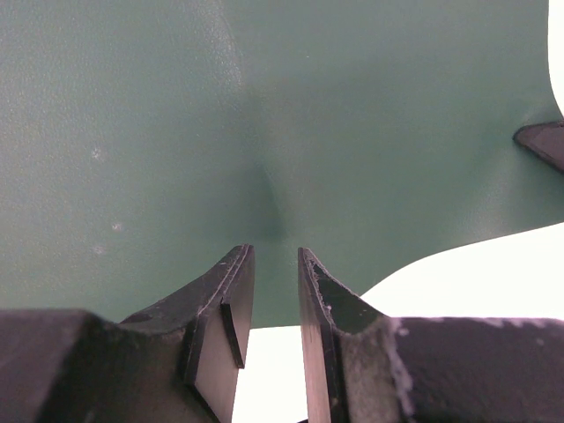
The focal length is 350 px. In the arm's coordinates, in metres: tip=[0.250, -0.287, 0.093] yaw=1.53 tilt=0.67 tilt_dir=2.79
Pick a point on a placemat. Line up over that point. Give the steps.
Placemat: pixel (264, 105)
Going straight down, the gripper lands at: (252, 209)
Gap right in the image ≈ 0.008 m
Gap up in the image ≈ 0.065 m
Image right, in the arm's axes = (cos(yaw), sin(yaw)) = (cos(1.53), sin(1.53)) = (0.041, 0.999)
Image up, in the arm's axes = (-sin(yaw), cos(yaw)) = (-0.999, 0.041)
Move = gap right × image right + gap up × image up = 0.008 × (0.041, 0.999) + 0.065 × (-0.999, 0.041) = (-0.065, 0.011) m
Target = tip + move = (0.250, -0.287) + (-0.065, 0.011) = (0.185, -0.276) m
Distance to move = √((-0.065)² + 0.011²) = 0.066 m
Lined up to begin with (within 0.02 m)? 0.066 ≥ 0.02, so no
